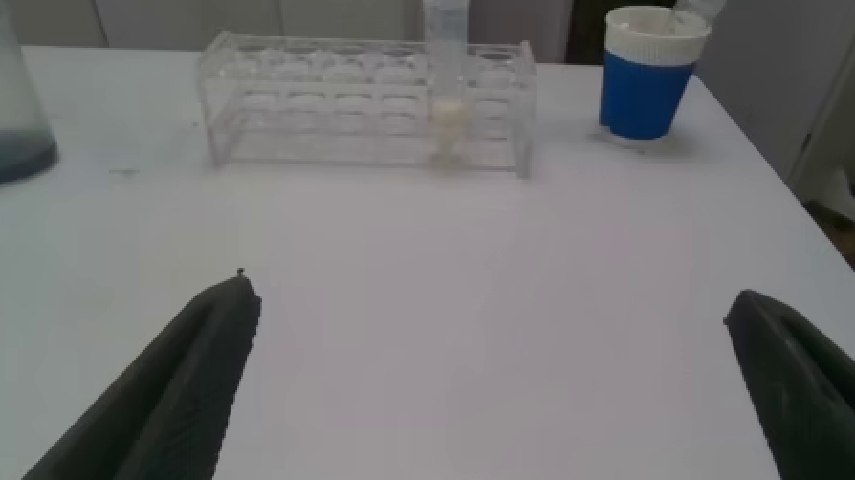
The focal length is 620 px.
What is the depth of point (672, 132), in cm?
52.6
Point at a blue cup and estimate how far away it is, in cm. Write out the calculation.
Location: (657, 39)
Edges: (605, 70), (688, 77)
Span in pixels = √((688 - 605)² + (77 - 70)²) = 83 px
Actual span ≈ 6.3 cm
Depth = focal length × actual span / span in pixels = 620 × 6.3 / 83 = 47.1 cm
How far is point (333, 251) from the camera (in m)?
0.387
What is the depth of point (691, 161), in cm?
48.9
